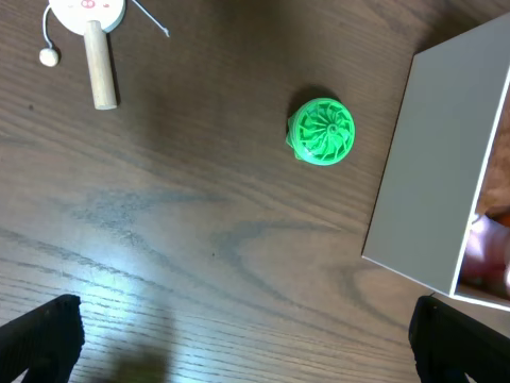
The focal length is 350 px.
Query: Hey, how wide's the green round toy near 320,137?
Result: Approx. 5.0 centimeters.
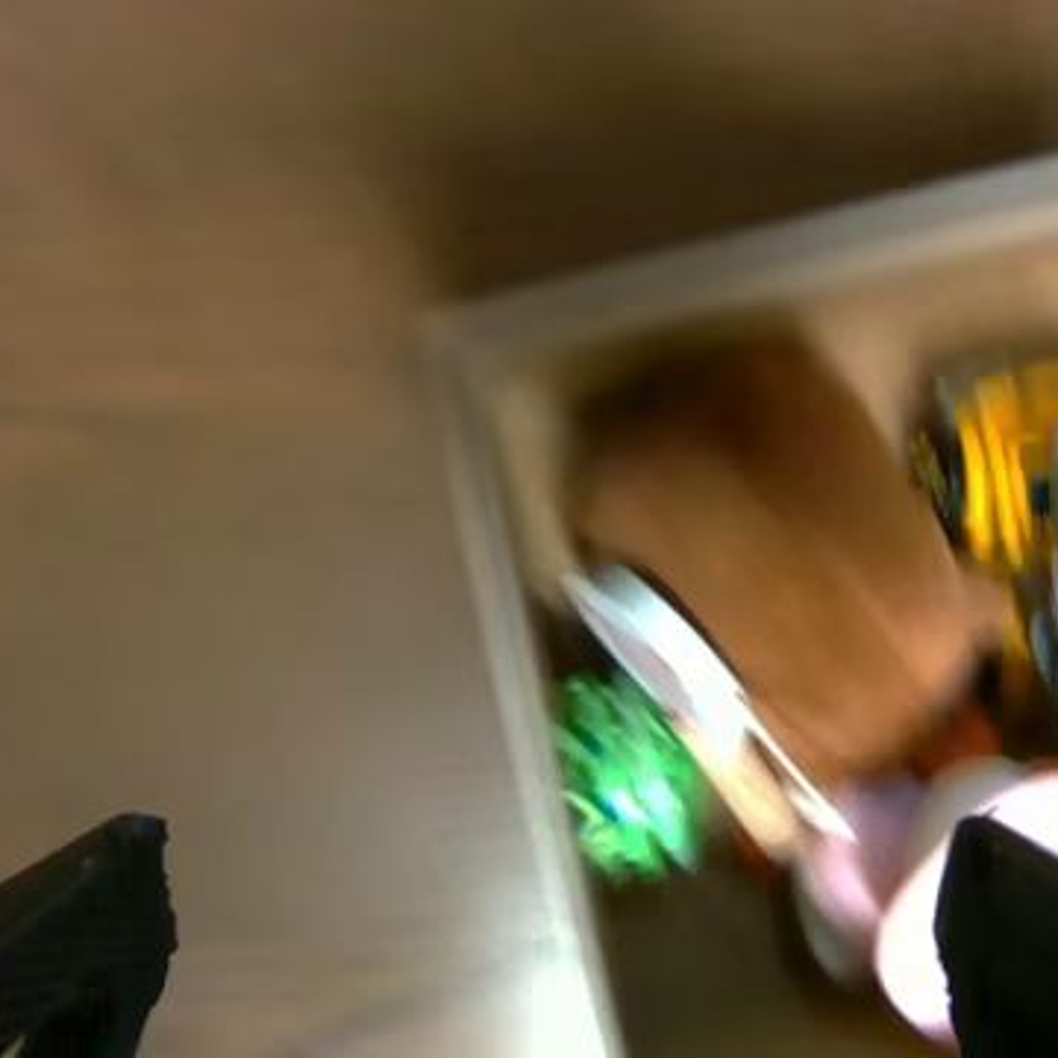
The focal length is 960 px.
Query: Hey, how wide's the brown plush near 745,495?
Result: Approx. 5.5 centimeters.
